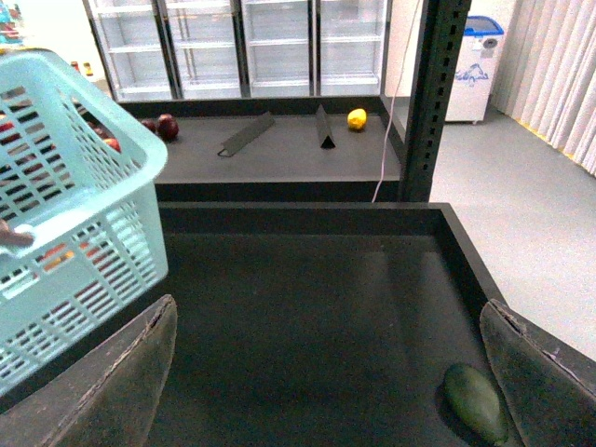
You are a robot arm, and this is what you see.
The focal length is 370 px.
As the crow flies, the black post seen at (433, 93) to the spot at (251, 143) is 72 cm.
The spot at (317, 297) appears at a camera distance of 67 cm.
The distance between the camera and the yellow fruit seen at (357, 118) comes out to 132 cm.
